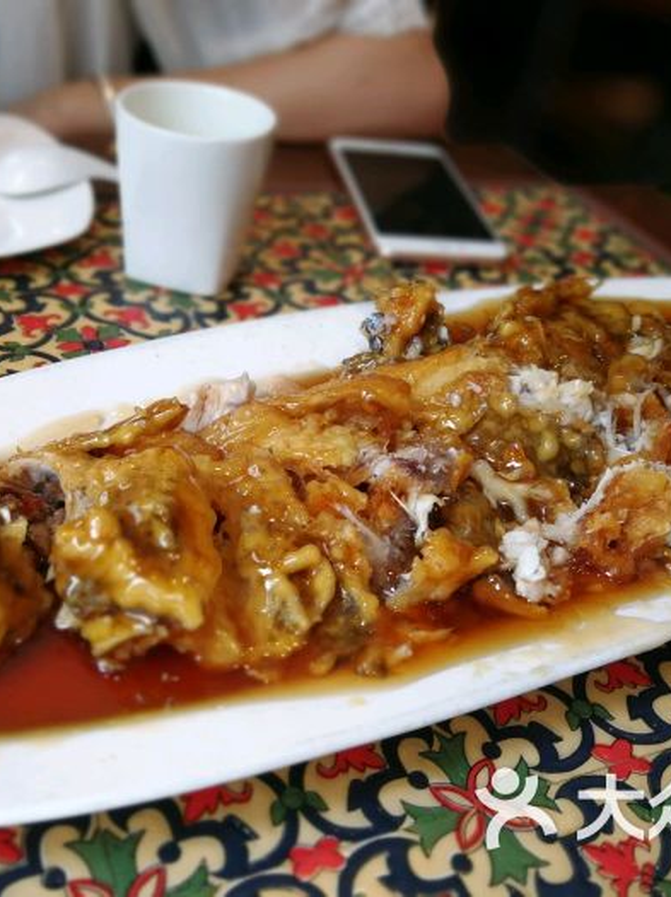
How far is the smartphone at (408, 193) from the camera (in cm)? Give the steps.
Edges: (328, 142), (506, 255)
Real span across the line of sight ≈ 11.9 cm
Span in pixels = sqrt((506 - 328)^2 + (255 - 142)^2) = 211 px
Focal length ≈ 930 px
Distance = focal length * real span / span in pixels = 930 * 11.9 / 211 = 52.5 cm
